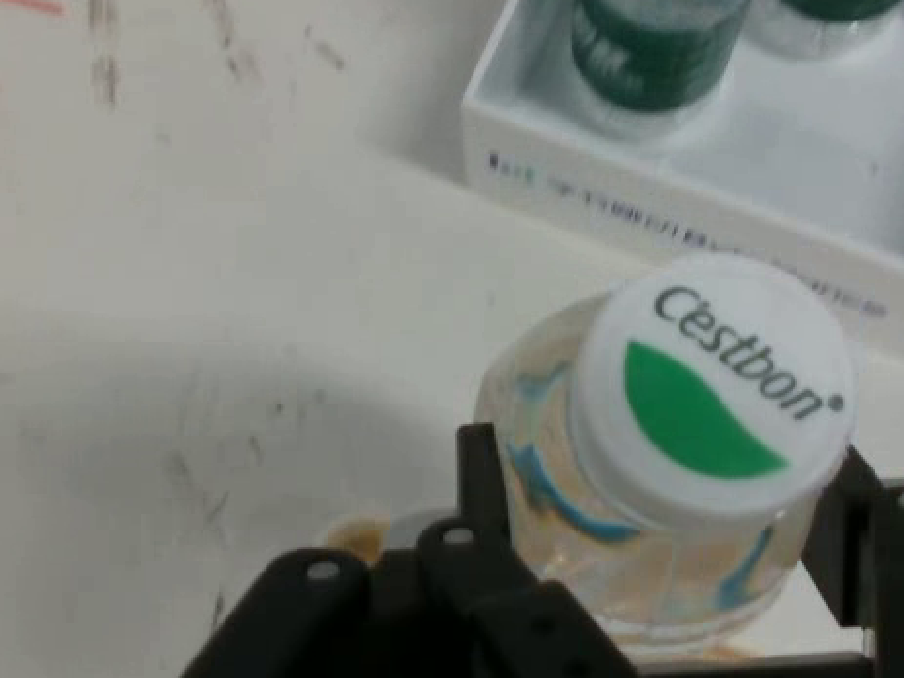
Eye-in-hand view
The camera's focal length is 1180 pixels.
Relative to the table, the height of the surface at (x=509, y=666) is 32.3cm.
